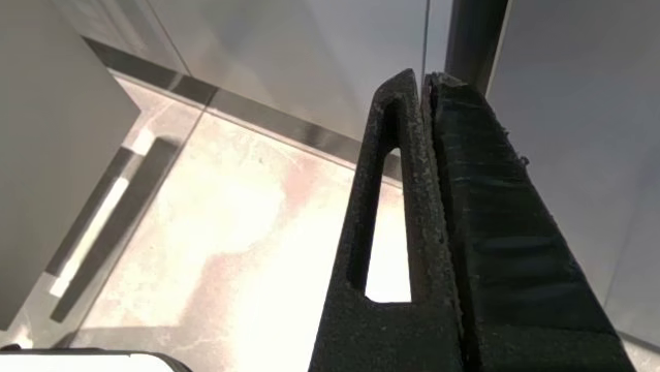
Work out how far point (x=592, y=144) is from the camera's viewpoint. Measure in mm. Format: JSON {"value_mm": 394}
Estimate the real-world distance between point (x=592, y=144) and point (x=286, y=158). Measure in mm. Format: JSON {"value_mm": 592}
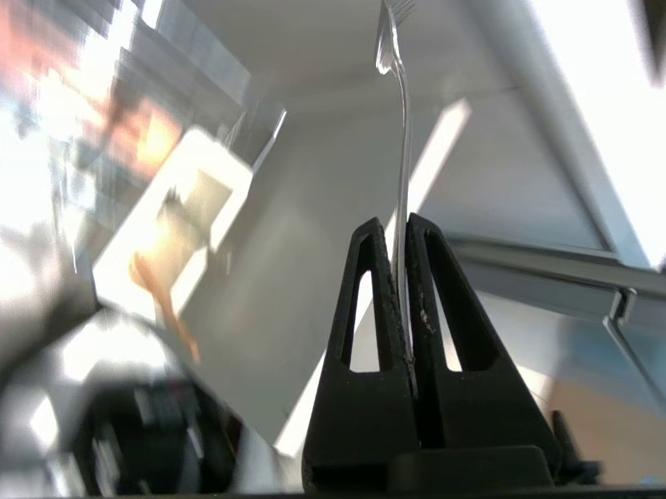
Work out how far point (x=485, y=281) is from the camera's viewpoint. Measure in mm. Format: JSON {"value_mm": 790}
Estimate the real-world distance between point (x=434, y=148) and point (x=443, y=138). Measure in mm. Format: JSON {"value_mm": 14}
